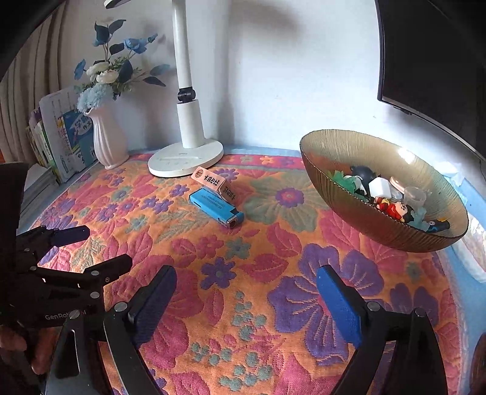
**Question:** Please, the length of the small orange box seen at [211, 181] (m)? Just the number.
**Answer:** 0.064

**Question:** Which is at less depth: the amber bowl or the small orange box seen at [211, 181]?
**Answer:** small orange box

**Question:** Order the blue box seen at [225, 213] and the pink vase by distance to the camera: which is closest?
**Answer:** blue box

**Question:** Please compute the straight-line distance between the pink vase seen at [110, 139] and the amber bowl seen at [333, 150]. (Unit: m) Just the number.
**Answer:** 0.477

